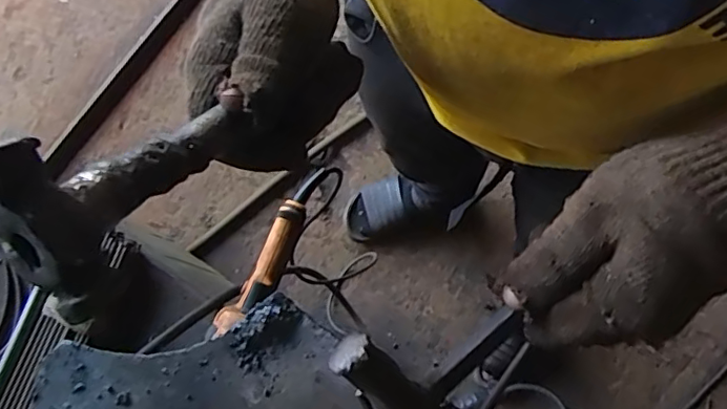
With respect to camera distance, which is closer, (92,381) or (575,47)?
(575,47)

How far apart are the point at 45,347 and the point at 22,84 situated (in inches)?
34.12

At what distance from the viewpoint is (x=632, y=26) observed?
0.225 metres

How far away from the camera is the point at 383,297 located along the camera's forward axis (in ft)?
3.830

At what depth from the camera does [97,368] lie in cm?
34.0

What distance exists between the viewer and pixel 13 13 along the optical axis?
4.436 feet

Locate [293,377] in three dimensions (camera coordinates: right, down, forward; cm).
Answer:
(-3.9, 9.8, 33.6)

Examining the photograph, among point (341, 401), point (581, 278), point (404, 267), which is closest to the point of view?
point (581, 278)

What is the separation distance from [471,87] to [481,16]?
50 mm

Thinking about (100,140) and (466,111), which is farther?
(100,140)

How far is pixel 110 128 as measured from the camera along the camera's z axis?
124.5 centimetres

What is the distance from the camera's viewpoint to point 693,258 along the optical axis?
245mm

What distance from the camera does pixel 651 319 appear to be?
0.829 feet

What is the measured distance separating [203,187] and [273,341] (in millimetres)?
928

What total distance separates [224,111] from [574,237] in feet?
0.549

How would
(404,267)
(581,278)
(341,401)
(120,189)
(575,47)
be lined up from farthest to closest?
(404,267) → (341,401) → (581,278) → (575,47) → (120,189)

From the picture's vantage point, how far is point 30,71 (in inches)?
51.22

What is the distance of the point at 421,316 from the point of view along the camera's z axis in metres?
1.164

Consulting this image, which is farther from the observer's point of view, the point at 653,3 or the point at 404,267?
the point at 404,267

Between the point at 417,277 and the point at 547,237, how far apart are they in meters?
0.921

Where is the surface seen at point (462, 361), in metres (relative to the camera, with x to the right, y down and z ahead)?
(0.049, 0.077, 0.291)

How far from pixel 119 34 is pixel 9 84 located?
257 millimetres

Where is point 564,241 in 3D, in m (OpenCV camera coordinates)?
(0.091, 0.017, 0.269)
